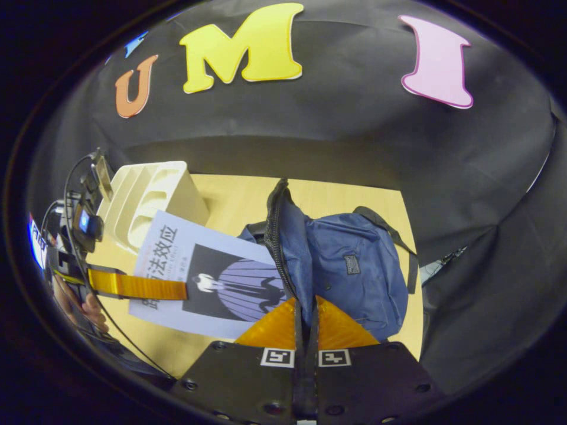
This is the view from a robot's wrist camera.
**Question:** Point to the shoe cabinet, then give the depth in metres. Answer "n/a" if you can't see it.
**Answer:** n/a

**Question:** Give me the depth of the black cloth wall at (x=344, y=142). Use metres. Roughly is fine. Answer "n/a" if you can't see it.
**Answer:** 0.44 metres.

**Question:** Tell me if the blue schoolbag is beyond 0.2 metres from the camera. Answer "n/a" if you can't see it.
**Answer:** Yep.

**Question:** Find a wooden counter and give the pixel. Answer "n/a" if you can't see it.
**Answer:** (x=238, y=195)

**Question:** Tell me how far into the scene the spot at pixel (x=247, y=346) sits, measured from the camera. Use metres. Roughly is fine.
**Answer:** 0.07 metres.

